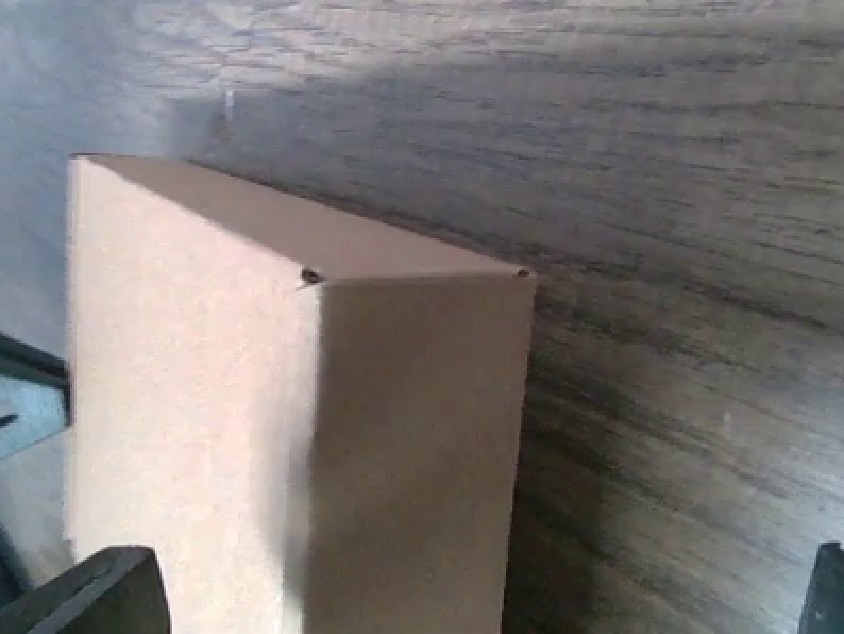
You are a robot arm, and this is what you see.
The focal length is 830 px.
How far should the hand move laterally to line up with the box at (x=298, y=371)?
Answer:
2.4 centimeters left
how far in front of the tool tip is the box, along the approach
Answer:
1.9 centimeters
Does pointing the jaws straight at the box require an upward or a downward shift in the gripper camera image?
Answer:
up
